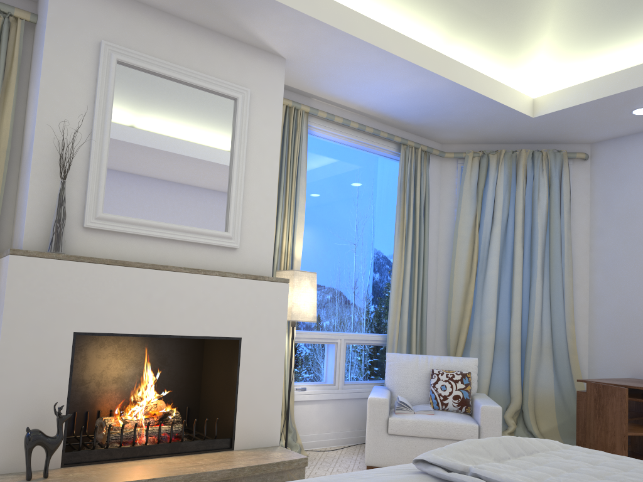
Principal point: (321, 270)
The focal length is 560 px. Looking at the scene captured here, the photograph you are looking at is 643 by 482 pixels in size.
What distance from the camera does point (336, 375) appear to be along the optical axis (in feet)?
13.4

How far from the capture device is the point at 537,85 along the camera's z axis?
4.21 m

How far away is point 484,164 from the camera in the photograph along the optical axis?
468 centimetres

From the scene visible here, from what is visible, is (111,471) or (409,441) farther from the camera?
(409,441)

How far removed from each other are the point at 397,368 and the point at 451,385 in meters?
0.39

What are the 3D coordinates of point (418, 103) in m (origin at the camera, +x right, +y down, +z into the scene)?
(0.70, -1.21, 4.01)

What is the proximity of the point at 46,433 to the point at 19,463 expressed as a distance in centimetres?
15

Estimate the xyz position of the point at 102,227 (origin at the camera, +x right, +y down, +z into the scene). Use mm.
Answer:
(-1069, -212, 2717)

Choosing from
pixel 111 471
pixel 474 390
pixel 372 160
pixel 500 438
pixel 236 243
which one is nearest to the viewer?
pixel 500 438

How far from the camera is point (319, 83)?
3.78 metres

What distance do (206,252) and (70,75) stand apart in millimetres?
1093

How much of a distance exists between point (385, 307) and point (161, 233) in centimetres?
214

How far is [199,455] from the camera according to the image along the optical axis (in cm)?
287

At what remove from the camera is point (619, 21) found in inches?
139

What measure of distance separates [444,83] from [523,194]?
4.61 ft

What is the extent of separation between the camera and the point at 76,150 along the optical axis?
269 cm

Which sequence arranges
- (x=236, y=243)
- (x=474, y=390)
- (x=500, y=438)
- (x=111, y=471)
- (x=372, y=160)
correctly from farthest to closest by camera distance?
(x=372, y=160), (x=474, y=390), (x=236, y=243), (x=111, y=471), (x=500, y=438)

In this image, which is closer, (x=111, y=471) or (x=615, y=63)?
(x=111, y=471)

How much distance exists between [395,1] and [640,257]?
105 inches

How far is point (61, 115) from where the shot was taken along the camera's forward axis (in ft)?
8.72

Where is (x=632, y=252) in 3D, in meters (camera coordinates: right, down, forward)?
(2.40, -0.14, 4.30)

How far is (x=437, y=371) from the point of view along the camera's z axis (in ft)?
12.2

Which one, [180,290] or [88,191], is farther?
[180,290]
